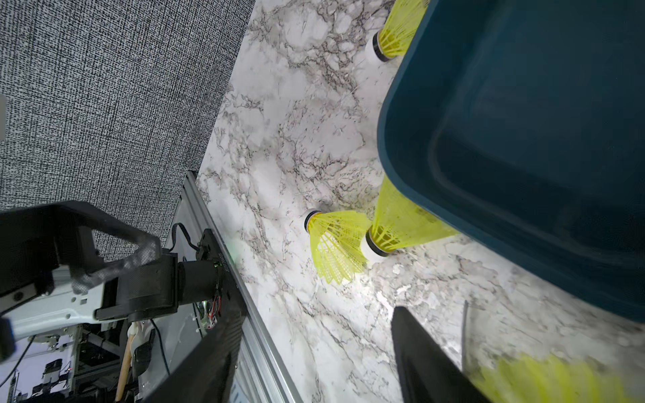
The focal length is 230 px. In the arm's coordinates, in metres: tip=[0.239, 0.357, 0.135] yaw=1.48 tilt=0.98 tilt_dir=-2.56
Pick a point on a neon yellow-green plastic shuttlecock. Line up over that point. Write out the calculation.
Neon yellow-green plastic shuttlecock: pixel (525, 379)
Going straight down, the gripper lands at: (417, 292)
Error right in the picture ≈ 0.058 m
Error up in the picture ≈ -0.040 m
Picture right, in the arm's axes = (cos(yaw), sin(yaw)) = (cos(1.48), sin(1.48)) = (0.091, 0.996)
Picture up, in the arm's axes = (-sin(yaw), cos(yaw)) = (-0.996, 0.091)
Move = error right × picture right + error up × picture up = 0.058 × (0.091, 0.996) + (-0.040) × (-0.996, 0.091) = (0.045, 0.054) m
Goal = tip + move = (0.239, 0.357) + (0.045, 0.054) = (0.284, 0.411) m
Length of the move = √(0.045² + 0.054²) = 0.070 m
Lined up before the move (within 0.02 m)? 0.070 ≥ 0.02, so no
